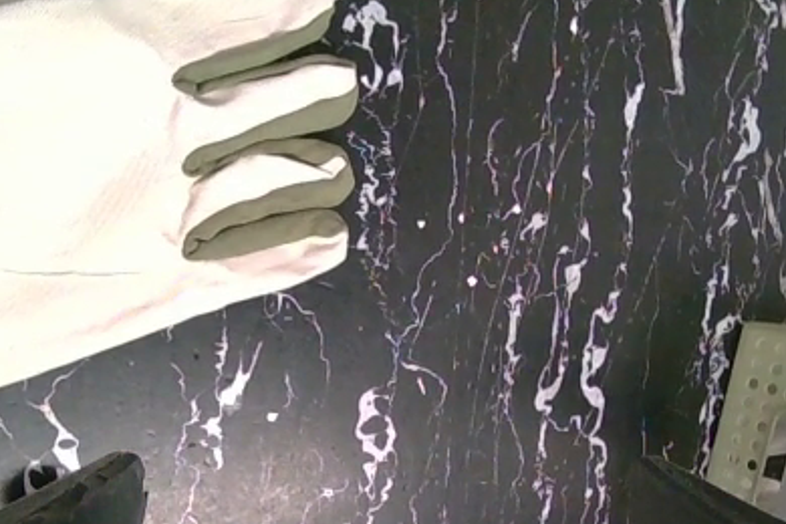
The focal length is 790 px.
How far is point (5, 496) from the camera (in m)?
0.331
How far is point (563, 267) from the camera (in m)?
0.480
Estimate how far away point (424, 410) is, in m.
0.447
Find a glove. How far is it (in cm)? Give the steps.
Location: (33, 204)
Edge pixels: (1, 7), (97, 349)
Size in pixels = sqrt((97 - 1)**2 + (349 - 7)**2) = 355 px
Real size ~ 13.0 cm
Distance from the camera = focal length * real size / size in pixels = 790 * 13.0 / 355 = 28.9 cm
